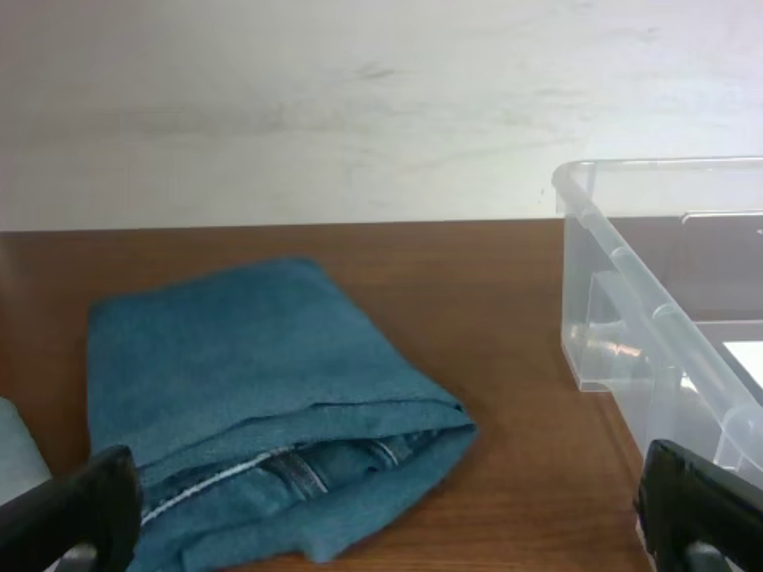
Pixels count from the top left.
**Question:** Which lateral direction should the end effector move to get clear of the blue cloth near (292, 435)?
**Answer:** Right

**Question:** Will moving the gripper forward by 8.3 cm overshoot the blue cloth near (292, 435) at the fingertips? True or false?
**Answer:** False

